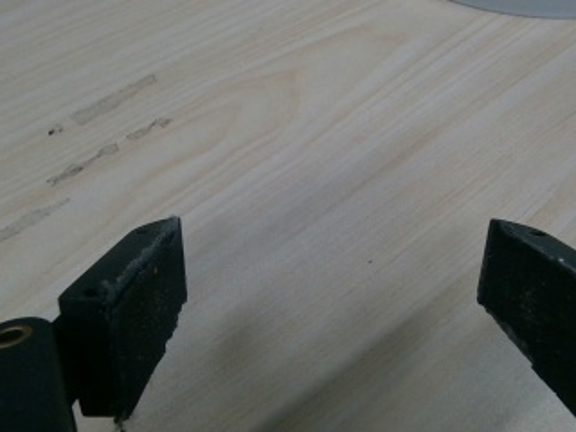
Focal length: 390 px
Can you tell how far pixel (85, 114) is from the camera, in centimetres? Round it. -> The depth is 17 centimeters.
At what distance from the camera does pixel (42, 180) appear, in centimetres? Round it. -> 15 centimeters, roughly.
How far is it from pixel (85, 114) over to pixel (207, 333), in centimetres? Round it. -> I get 11 centimeters.
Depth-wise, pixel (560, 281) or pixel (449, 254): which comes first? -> Should be pixel (560, 281).
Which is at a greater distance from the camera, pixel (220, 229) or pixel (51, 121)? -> Pixel (51, 121) sits farther back.
